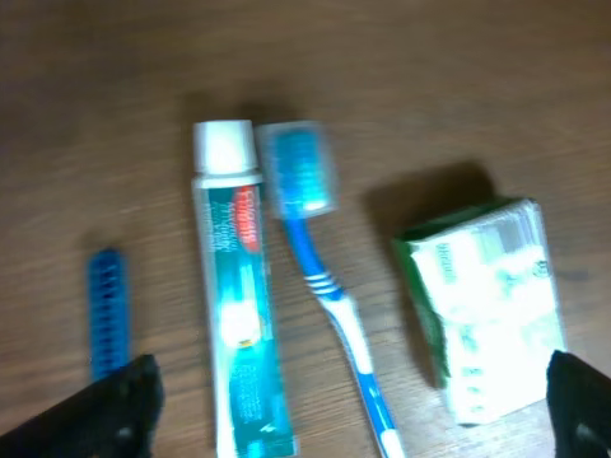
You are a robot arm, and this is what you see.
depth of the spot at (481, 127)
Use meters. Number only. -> 0.174
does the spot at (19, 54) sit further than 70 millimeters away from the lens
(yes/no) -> yes
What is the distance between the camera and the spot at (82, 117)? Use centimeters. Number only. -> 16.1
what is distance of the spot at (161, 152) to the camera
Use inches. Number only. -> 6.5
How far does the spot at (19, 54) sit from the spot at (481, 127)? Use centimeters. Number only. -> 18.1
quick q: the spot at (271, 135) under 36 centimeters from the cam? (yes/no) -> yes
